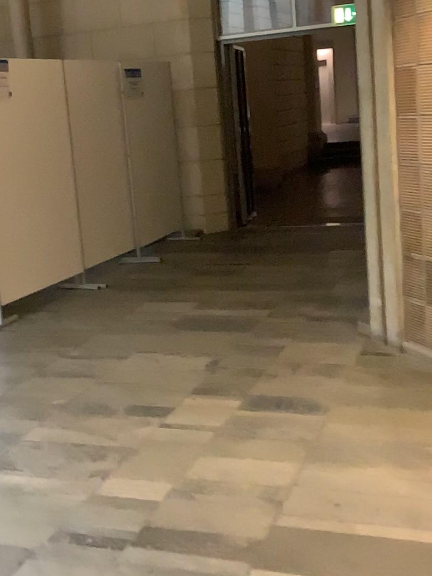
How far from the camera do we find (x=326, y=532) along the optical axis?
3000 mm

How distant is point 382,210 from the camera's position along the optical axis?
481 centimetres

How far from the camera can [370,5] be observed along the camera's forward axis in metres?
4.60

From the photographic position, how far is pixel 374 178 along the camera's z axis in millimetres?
4893

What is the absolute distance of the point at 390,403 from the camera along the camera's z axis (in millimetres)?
4151

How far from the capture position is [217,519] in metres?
3.12

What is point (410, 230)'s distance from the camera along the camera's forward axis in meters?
4.74

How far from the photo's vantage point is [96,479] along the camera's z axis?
351cm

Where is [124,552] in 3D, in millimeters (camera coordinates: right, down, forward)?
(-308, 890, 2937)

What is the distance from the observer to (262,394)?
14.3ft

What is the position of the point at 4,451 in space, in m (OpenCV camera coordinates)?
(-0.95, 0.73, 3.86)
